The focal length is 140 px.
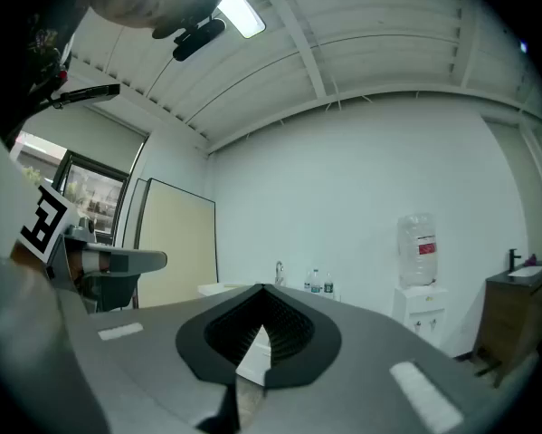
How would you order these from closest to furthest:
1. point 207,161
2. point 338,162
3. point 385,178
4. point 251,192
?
point 385,178, point 338,162, point 251,192, point 207,161

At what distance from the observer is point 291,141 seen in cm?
143.7

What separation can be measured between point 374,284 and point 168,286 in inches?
68.76

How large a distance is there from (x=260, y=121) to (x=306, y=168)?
924 mm

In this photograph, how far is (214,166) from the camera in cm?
201.6

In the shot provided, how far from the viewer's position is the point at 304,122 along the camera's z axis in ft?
4.642

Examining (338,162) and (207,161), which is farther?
(207,161)

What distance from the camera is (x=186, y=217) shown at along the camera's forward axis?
141.7 cm

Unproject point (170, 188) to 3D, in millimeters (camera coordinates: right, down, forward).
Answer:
(-1121, -331, 1312)

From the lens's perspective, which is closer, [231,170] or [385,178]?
[385,178]

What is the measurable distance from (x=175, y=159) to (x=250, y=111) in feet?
3.933

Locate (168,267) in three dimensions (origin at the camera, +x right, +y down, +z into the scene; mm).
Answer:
(-992, 489, 1094)

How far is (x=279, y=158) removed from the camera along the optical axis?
146.7 cm

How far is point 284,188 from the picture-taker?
1348 mm

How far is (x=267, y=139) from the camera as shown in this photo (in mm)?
1636

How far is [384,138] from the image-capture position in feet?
3.121

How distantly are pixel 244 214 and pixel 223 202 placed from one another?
427mm

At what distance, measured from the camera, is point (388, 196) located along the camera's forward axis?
0.875 metres

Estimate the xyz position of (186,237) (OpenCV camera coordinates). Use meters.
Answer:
(-0.928, 0.227, 1.356)

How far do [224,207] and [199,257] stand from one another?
691 millimetres

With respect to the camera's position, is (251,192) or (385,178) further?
(251,192)

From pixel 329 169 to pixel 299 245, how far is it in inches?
28.87

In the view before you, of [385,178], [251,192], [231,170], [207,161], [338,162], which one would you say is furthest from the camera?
[207,161]
